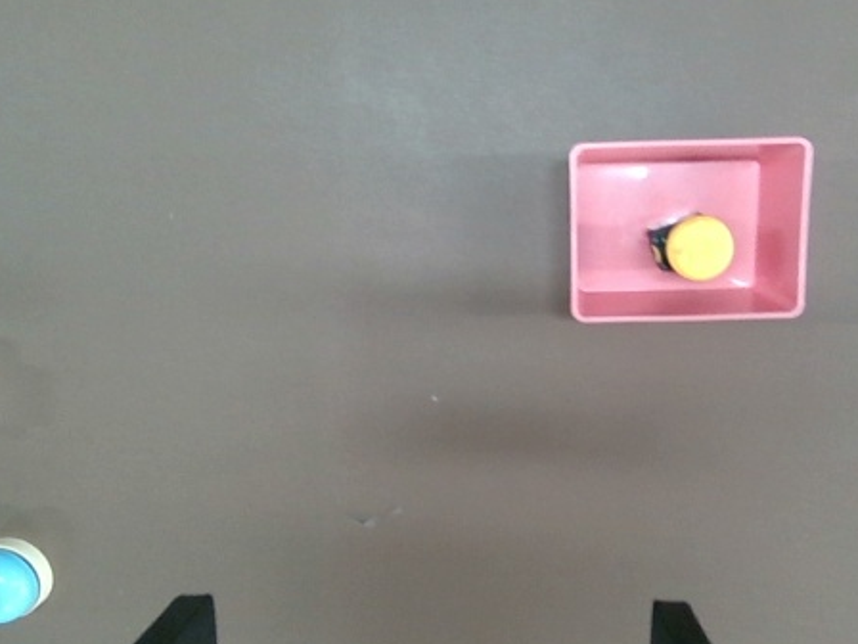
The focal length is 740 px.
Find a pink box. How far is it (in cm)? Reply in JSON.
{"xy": [619, 280], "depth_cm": 52.6}
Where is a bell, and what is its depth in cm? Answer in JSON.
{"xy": [0, 583], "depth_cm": 55.5}
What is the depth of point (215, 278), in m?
0.534
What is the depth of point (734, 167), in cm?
50.8
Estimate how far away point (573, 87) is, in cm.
50.2
